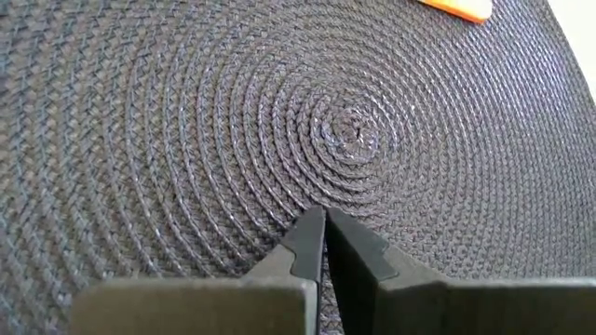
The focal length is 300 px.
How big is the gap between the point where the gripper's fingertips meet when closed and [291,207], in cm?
1.7

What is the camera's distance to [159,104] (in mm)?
110

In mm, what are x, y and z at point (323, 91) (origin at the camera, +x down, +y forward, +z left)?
(-36, 139, -10)

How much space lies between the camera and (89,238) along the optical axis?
0.305 ft

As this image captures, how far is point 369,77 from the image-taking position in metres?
0.151

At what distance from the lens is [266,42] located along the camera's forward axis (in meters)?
0.134

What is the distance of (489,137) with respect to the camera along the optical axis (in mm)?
177

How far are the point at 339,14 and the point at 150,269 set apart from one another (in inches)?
5.47

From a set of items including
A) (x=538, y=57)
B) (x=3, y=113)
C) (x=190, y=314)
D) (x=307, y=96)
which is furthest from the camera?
(x=538, y=57)

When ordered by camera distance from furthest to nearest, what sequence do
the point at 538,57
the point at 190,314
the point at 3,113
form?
1. the point at 538,57
2. the point at 3,113
3. the point at 190,314

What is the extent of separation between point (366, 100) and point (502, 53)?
4.75 inches

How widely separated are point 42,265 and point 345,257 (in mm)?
87

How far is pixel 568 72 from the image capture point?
0.723 feet

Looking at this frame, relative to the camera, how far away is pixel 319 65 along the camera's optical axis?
142mm

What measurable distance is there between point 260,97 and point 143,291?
0.332ft

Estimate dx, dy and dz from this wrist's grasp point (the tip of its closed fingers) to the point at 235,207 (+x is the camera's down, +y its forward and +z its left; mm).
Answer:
(-5, 1, 34)

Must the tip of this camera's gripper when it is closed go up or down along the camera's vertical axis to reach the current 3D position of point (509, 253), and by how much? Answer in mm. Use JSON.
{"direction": "down", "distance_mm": 27}

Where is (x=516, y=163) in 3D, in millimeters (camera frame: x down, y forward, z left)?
(-4, 183, -132)

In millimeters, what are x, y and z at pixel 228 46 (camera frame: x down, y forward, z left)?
(-52, 126, 30)

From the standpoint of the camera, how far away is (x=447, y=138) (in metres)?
0.163

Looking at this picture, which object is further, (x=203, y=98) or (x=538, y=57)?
(x=538, y=57)

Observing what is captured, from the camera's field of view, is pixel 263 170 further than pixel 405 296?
Yes

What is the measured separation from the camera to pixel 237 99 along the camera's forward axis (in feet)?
0.399

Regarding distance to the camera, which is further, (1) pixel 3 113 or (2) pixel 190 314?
(1) pixel 3 113

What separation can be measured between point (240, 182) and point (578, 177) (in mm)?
221

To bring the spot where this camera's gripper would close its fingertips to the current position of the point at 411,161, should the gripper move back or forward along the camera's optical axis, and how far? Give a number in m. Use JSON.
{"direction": "forward", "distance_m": 0.039}

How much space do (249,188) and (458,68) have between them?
0.146 meters
